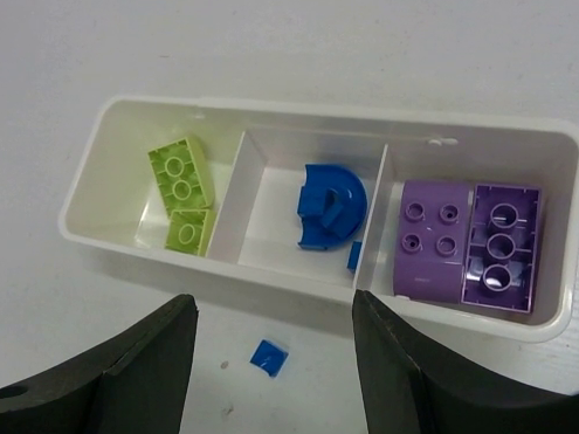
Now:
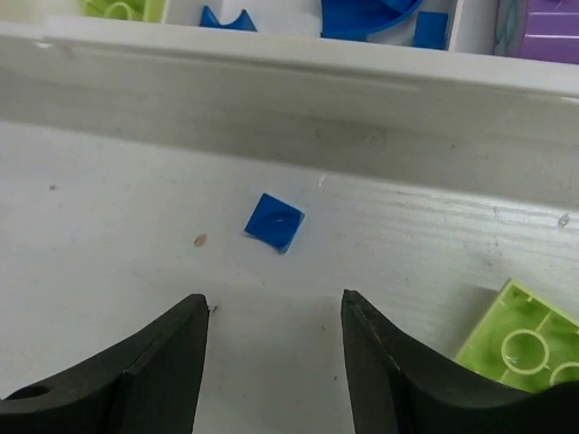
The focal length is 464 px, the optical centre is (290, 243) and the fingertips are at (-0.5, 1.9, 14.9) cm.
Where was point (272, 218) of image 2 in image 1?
[267, 355]
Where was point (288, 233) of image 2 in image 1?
[277, 365]
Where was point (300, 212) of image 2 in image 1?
[284, 353]
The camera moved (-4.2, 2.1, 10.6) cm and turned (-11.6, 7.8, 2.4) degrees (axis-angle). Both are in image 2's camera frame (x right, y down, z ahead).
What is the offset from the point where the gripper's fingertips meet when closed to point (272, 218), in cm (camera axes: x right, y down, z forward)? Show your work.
Match in image 1: (267, 355)
Lens distortion: small
Without the rotation = (267, 355) rotated by (11.6, -7.8, -2.4) degrees = (207, 262)
Disparity in x = 207 - 272 = -65 px
Pixels from centre = 207 - 290 = -83 px
Depth = (focal length * move right - pixels from centre * move ahead) / disparity = (464 * (-4.2) - (-83) * 10.6) / (-65) = (-1948.8 - (-879.8)) / (-65) = -1069 / (-65) = 16.4 cm
Right of the camera = (x - centre x) * depth / focal length = (272 - 290) * 16.4 / 464 = -0.6 cm
Down from the camera = (y - centre y) * depth / focal length = (218 - 243) * 16.4 / 464 = -0.9 cm
Offset = (right, down, depth) - fingertips = (-0.6, -0.9, 16.4) - (-0.5, 1.9, 14.9) = (-0.1, -2.8, 1.5) cm
Is that point where the fingertips would close? no
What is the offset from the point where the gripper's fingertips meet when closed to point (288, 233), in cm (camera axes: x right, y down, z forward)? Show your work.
Match in image 1: (277, 365)
Lens distortion: small
Without the rotation = (277, 365) rotated by (11.6, -7.8, -2.4) degrees = (217, 271)
Disparity in x = 217 - 288 = -71 px
Pixels from centre = 217 - 290 = -73 px
Depth = (focal length * move right - pixels from centre * move ahead) / disparity = (464 * (-4.2) - (-73) * 10.6) / (-71) = (-1948.8 - (-773.8)) / (-71) = -1175 / (-71) = 16.5 cm
Right of the camera = (x - centre x) * depth / focal length = (288 - 290) * 16.5 / 464 = -0.1 cm
Down from the camera = (y - centre y) * depth / focal length = (233 - 243) * 16.5 / 464 = -0.4 cm
Offset = (right, down, depth) - fingertips = (-0.1, -0.4, 16.5) - (-0.5, 1.9, 14.9) = (0.4, -2.3, 1.6) cm
Is that point where the fingertips would close? no
